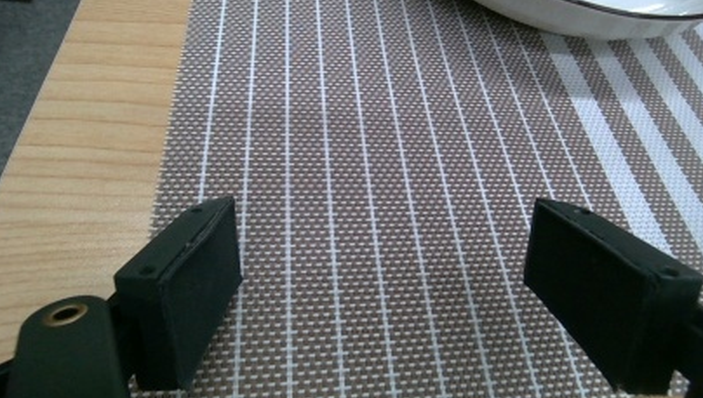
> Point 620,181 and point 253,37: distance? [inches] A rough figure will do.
Around 6 in
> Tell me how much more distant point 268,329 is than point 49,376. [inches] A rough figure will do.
Around 2 in
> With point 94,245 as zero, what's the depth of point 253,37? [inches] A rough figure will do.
Around 2 in
